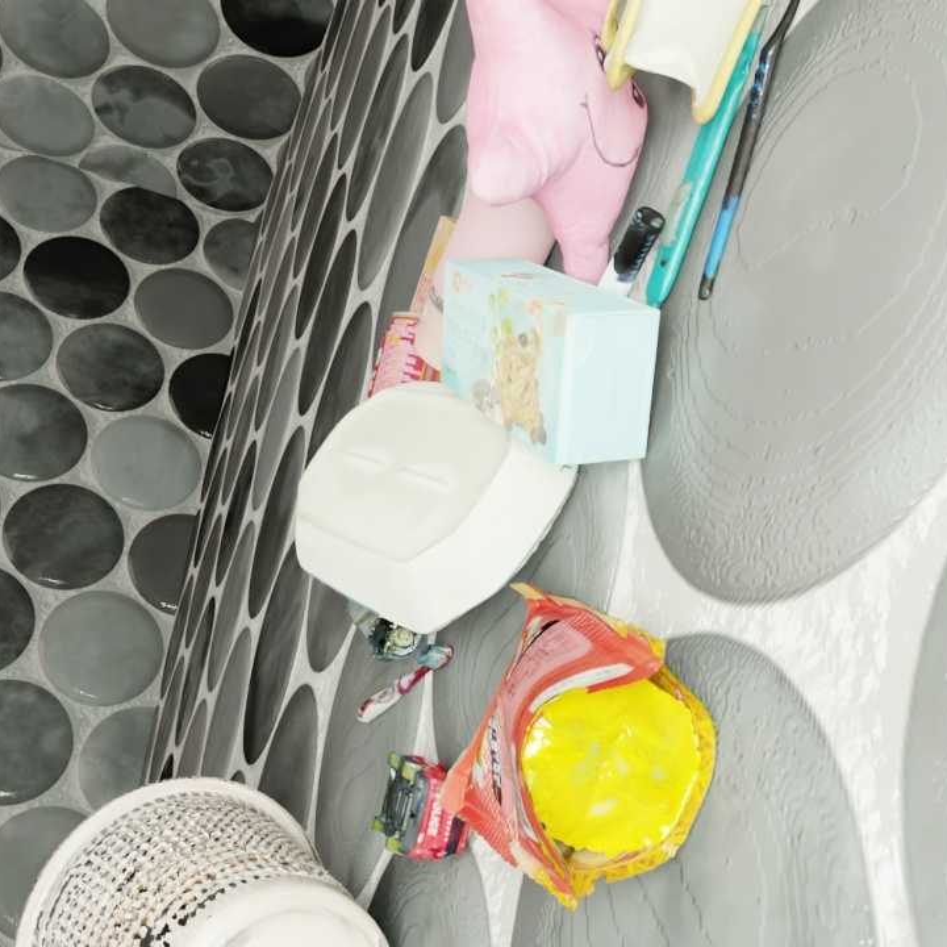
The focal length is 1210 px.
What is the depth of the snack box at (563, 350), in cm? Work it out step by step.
Endpoints: (441, 362), (655, 362)
Real size: about 11.3 cm
Apparent size = 655 - 441 = 214 px
Depth = focal length * real size / apparent size = 1210 * 11.3 / 214 = 63.9 cm
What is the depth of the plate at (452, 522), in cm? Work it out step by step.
Endpoints: (322, 442), (522, 567)
Real size: about 14.6 cm
Apparent size = sqrt((522 - 322)^2 + (567 - 442)^2) = 236 px
Depth = focal length * real size / apparent size = 1210 * 14.6 / 236 = 74.9 cm
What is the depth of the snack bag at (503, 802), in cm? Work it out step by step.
Endpoints: (633, 626), (542, 886)
Real size: about 12.5 cm
Apparent size = sqrt((633 - 542)^2 + (886 - 626)^2) = 275 px
Depth = focal length * real size / apparent size = 1210 * 12.5 / 275 = 55.0 cm
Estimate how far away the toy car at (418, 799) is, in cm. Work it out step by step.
Endpoints: (420, 756), (420, 860)
Real size: about 6.0 cm
Apparent size = 860 - 756 = 104 px
Depth = focal length * real size / apparent size = 1210 * 6.0 / 104 = 69.8 cm
